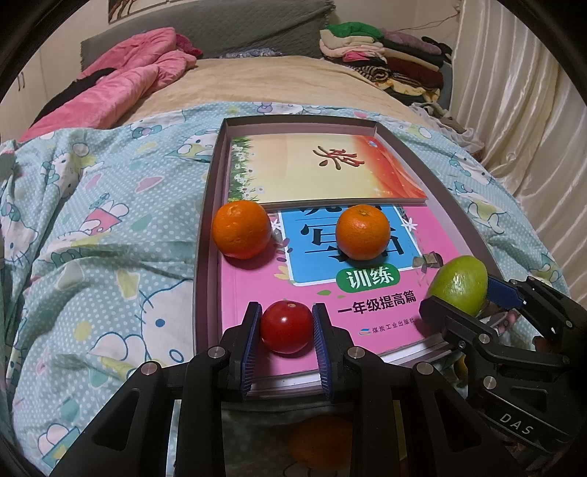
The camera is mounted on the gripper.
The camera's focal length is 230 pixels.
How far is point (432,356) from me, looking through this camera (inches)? 4.2 in
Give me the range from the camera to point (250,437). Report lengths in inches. 3.4 in
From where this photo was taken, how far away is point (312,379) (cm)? 11.2 cm
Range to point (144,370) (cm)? 6.1 cm
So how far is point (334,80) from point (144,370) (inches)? 34.0 in
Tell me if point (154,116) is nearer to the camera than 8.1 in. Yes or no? No
